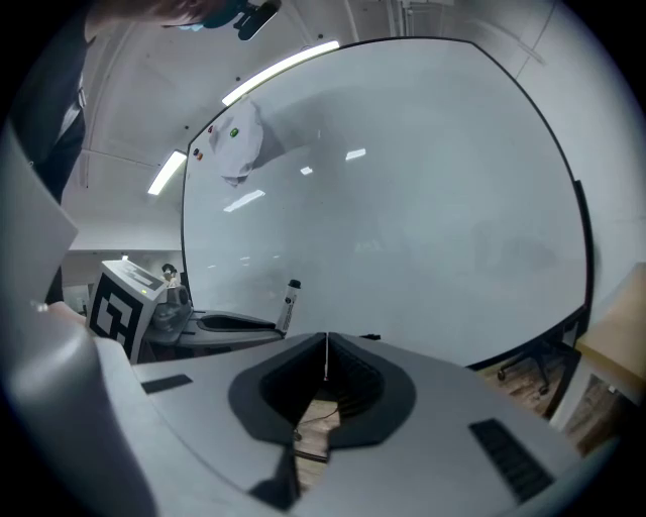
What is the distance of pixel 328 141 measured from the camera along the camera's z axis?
0.858ft

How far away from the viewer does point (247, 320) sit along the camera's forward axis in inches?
6.67

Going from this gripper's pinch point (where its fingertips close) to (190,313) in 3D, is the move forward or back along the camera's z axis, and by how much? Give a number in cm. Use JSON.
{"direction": "forward", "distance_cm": 3.5}

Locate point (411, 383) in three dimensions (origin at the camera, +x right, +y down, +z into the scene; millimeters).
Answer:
(32, 46, 42)

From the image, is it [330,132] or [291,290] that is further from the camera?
[330,132]

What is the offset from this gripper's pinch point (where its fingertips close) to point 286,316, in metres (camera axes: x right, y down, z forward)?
(-0.037, 0.014, 0.058)

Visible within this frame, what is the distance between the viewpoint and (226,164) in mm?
347

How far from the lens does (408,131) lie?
21.3 cm

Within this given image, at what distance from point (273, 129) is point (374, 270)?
1.327ft

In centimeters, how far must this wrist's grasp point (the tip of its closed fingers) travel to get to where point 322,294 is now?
16.6

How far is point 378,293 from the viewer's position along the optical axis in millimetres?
241

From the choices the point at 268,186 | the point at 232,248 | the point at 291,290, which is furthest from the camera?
the point at 232,248

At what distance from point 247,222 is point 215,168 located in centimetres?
26.0

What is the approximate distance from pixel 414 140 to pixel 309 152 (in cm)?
20.3

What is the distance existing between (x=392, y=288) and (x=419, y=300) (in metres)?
0.050

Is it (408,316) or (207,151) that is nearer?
(408,316)

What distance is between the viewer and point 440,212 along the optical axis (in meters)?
0.206

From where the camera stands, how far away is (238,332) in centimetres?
13.1

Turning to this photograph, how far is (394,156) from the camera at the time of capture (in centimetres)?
22.5

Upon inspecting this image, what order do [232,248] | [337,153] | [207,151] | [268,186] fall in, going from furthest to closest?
1. [207,151]
2. [232,248]
3. [268,186]
4. [337,153]

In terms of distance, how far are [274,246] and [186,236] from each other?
0.414m

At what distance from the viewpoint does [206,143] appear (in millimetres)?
403

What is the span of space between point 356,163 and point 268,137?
0.240 m

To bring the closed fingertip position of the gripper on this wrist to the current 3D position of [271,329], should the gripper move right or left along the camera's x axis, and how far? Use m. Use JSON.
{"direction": "left", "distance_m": 0.055}

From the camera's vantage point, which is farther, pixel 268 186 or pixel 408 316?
pixel 268 186

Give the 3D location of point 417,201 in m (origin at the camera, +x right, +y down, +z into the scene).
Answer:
(0.150, -0.091, 0.218)

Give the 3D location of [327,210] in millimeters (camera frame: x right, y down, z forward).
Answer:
(4, -84, 266)
